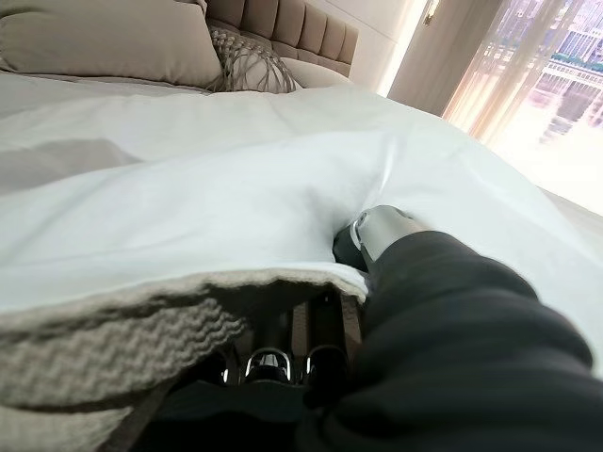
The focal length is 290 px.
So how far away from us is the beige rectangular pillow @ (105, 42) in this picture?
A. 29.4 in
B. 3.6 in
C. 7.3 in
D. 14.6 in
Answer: A.
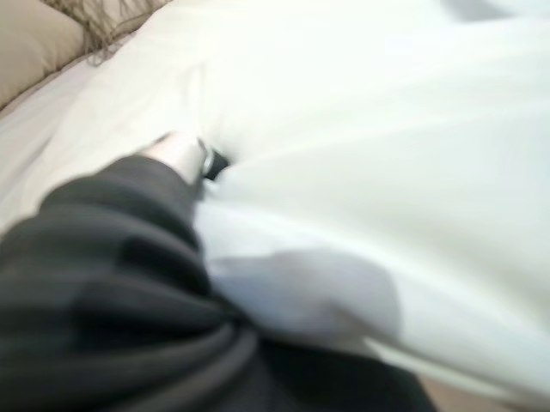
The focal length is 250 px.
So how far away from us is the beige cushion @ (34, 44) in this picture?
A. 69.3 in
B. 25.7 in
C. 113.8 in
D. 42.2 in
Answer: B.
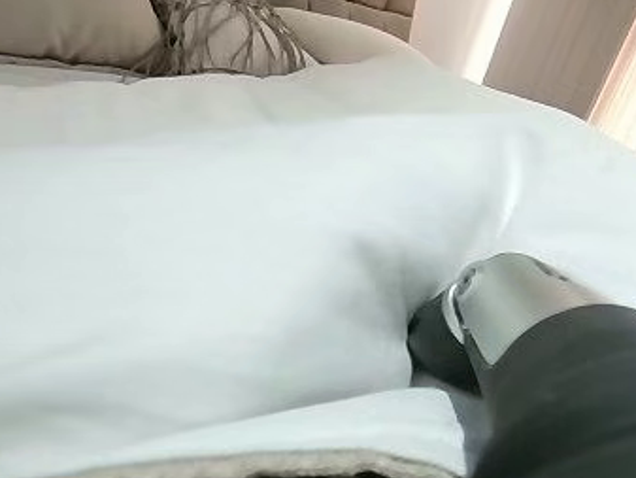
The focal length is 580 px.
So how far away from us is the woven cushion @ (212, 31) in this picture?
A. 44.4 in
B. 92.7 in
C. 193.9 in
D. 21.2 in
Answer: A.
